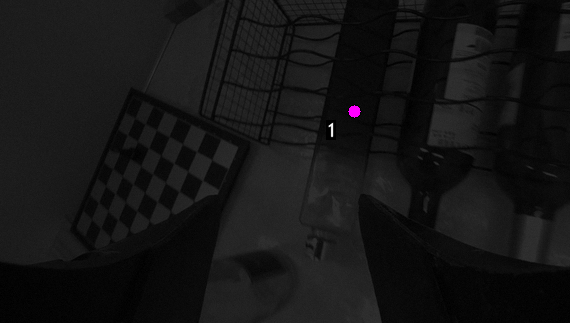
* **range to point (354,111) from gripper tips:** 8 inches
